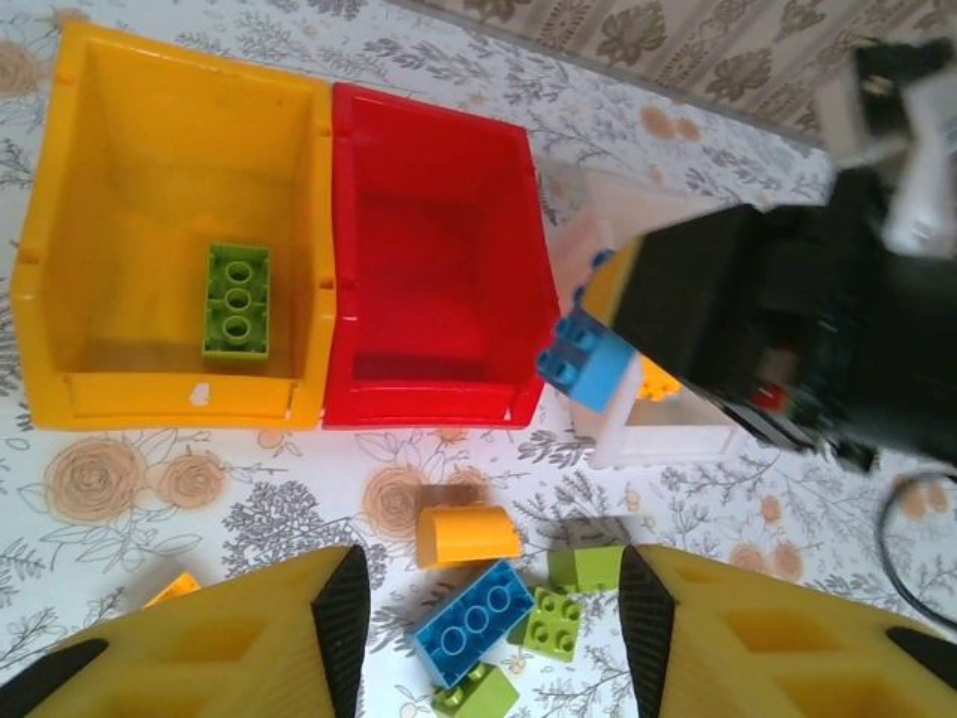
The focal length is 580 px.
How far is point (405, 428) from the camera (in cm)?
34.3
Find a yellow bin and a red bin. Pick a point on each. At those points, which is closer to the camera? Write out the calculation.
Yellow bin: at (133, 210), depth ~ 31.9 cm
Red bin: at (434, 256), depth ~ 39.0 cm
Comparison: 31.9 < 39.0
Closer to the camera: yellow bin
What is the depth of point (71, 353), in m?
0.257
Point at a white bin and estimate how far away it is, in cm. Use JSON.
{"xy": [657, 442], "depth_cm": 36.5}
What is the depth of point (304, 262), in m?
0.297
